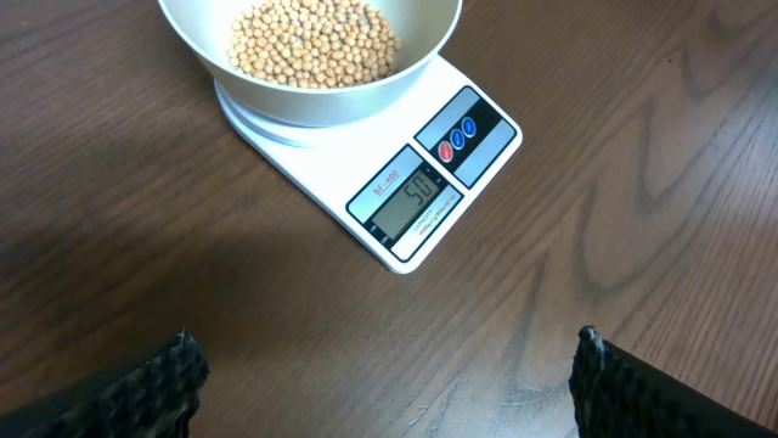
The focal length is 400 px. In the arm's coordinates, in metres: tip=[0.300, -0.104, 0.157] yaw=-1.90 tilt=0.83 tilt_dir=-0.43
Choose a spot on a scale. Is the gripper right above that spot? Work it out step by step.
Scale: at (395, 169)
Spot straight below the gripper: (358, 367)
Gap right in the image ≈ 0.019 m
Gap up in the image ≈ 0.128 m
Image right, in the arm's axes = (cos(yaw), sin(yaw)) = (cos(-1.90), sin(-1.90)) = (-0.323, -0.946)
Image up, in the arm's axes = (-sin(yaw), cos(yaw)) = (0.946, -0.323)
Move = gap right × image right + gap up × image up = 0.019 × (-0.323, -0.946) + 0.128 × (0.946, -0.323) = (0.115, -0.059) m
Target = tip + move = (0.300, -0.104) + (0.115, -0.059) = (0.415, -0.163) m
Length of the move = √(0.115² + (-0.059)²) = 0.129 m
Lined up (within 0.02 m)? 0.129 ≥ 0.02, so no
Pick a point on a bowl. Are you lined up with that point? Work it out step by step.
Bowl: at (422, 18)
Spot straight below the gripper: (358, 367)
Gap right in the image ≈ 0.029 m
Gap up in the image ≈ 0.212 m
Image right, in the arm's axes = (cos(yaw), sin(yaw)) = (cos(-1.90), sin(-1.90)) = (-0.323, -0.946)
Image up, in the arm's axes = (-sin(yaw), cos(yaw)) = (0.946, -0.323)
Move = gap right × image right + gap up × image up = 0.029 × (-0.323, -0.946) + 0.212 × (0.946, -0.323) = (0.191, -0.096) m
Target = tip + move = (0.300, -0.104) + (0.191, -0.096) = (0.491, -0.200) m
Length of the move = √(0.191² + (-0.096)²) = 0.214 m
Lined up (within 0.02 m)? 0.214 ≥ 0.02, so no
